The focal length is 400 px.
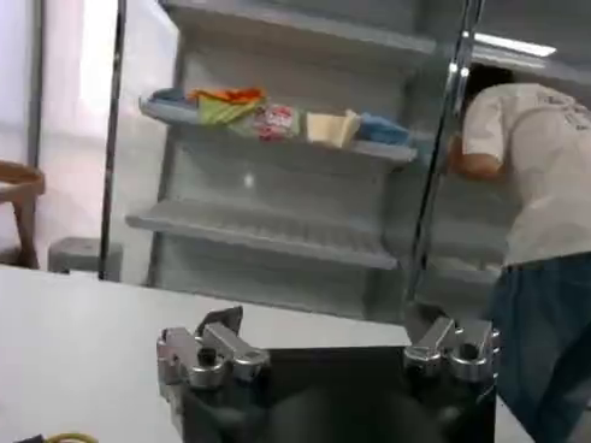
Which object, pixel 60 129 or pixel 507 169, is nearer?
pixel 507 169

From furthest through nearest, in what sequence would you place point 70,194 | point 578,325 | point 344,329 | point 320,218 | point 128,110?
point 70,194, point 320,218, point 128,110, point 578,325, point 344,329

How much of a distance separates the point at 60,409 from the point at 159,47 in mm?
1336

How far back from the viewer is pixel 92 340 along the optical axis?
18.04 inches

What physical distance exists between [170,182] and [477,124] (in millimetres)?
1187

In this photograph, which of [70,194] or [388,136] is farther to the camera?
[70,194]

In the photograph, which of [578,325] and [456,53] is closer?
[578,325]

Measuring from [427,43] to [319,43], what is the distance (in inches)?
13.88

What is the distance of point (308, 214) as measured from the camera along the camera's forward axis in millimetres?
1659

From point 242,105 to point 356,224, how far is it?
69.8 cm

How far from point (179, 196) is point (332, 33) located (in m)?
0.884

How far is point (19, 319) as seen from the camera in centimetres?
47.8

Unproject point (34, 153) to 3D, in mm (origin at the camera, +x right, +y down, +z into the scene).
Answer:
(-1210, -315, 1904)

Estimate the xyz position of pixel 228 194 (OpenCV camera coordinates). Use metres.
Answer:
(-0.275, -0.111, 1.664)

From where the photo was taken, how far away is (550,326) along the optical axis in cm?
85.5

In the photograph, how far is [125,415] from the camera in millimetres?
349

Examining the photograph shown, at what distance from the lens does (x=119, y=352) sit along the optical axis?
444mm

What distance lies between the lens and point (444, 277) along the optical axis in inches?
48.91

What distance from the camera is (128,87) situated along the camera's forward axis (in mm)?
1214

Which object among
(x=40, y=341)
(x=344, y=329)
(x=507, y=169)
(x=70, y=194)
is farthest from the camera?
(x=70, y=194)

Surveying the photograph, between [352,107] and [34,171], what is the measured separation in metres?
1.340

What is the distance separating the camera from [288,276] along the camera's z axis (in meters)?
1.679

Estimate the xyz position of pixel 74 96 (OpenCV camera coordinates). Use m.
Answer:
(-1.003, -0.564, 1.858)
